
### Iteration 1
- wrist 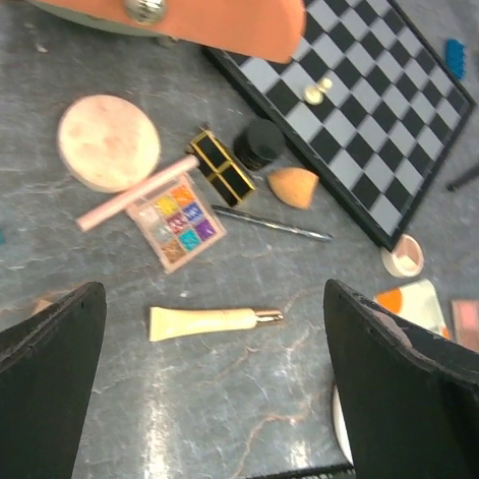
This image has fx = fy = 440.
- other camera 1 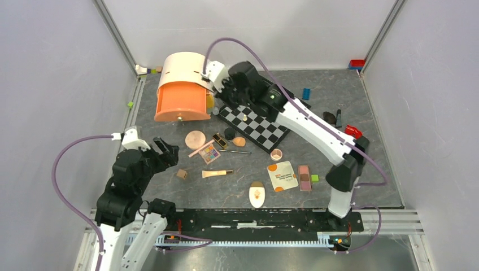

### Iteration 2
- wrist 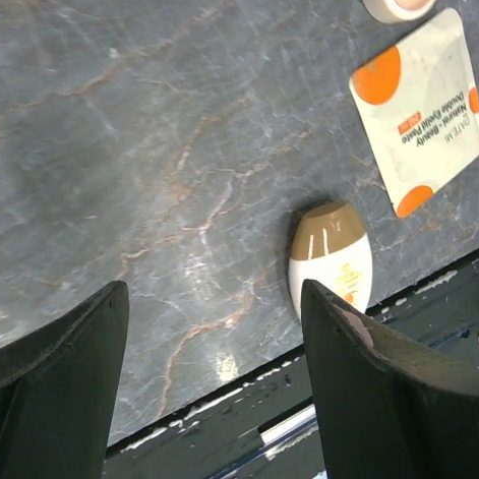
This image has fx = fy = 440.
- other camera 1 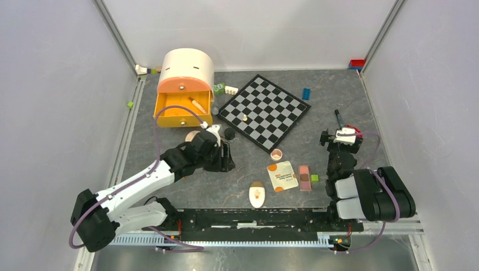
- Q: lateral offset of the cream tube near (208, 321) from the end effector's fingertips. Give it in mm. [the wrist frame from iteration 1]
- Left: 6mm
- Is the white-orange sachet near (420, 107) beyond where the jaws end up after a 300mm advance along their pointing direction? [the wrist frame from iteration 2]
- No
